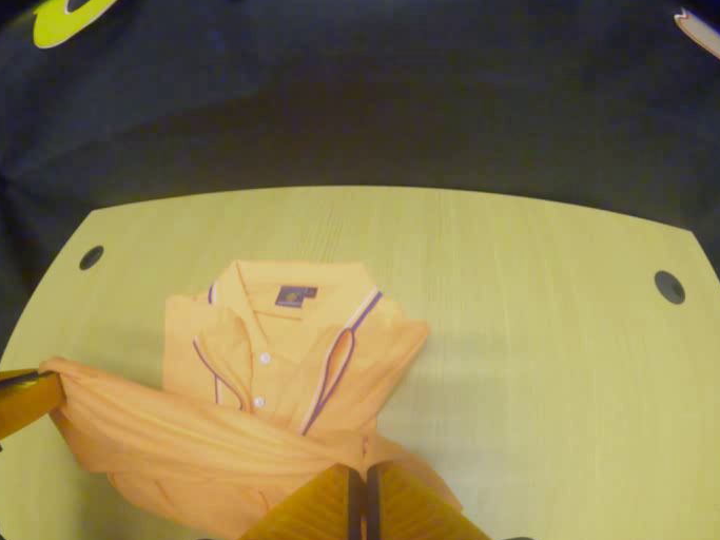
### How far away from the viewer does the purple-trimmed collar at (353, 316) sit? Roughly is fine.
33 centimeters.

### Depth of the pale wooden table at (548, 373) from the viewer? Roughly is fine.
27 centimeters.

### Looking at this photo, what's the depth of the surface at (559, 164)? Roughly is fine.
38 centimeters.

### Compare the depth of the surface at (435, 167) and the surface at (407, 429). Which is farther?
The surface at (435, 167).

